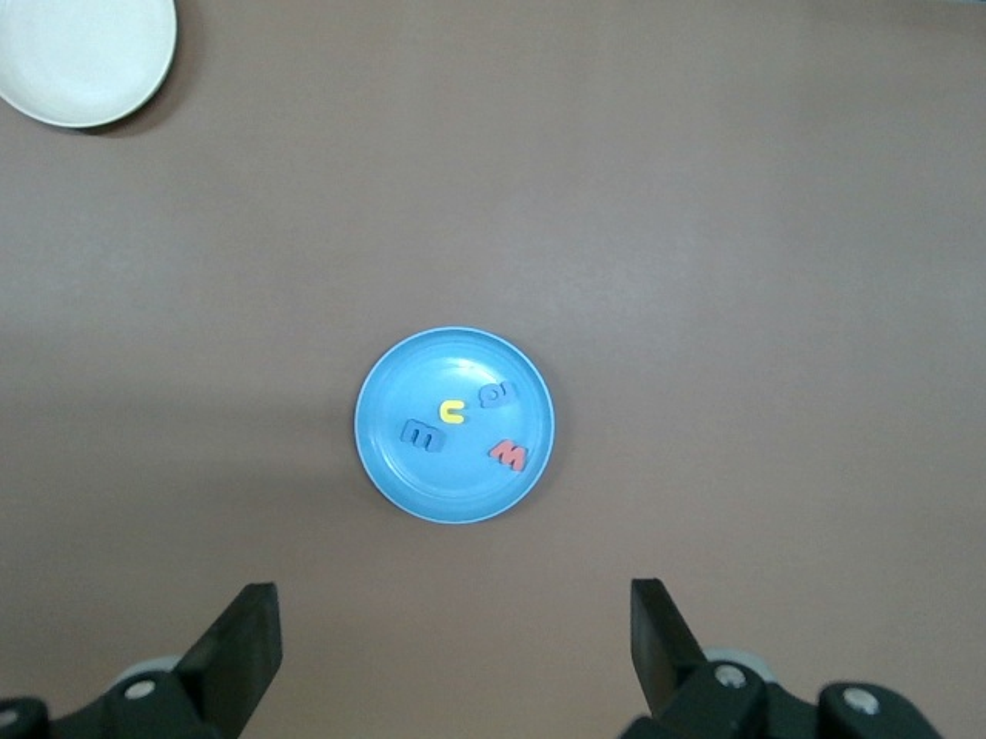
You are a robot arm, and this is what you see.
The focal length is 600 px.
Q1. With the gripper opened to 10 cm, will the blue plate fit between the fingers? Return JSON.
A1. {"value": false}

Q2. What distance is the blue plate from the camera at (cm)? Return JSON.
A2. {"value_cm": 60.7}

